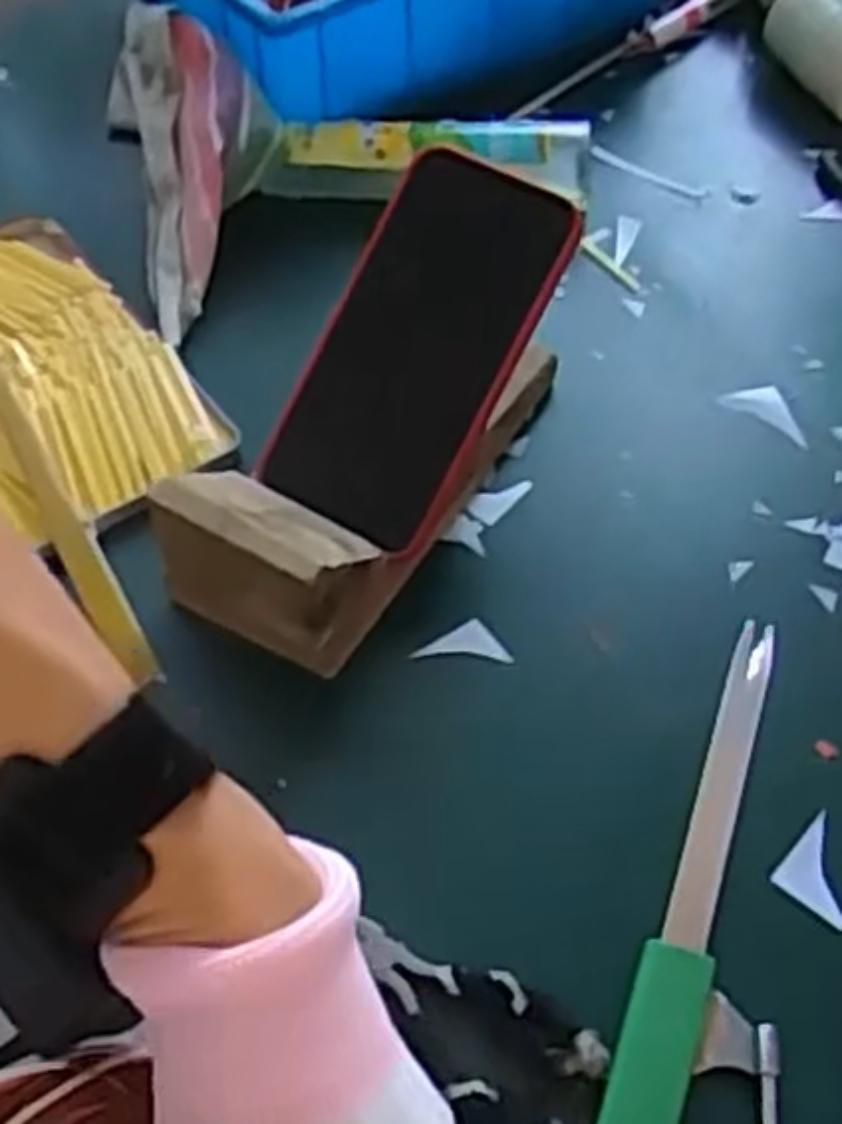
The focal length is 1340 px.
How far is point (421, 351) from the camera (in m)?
0.557
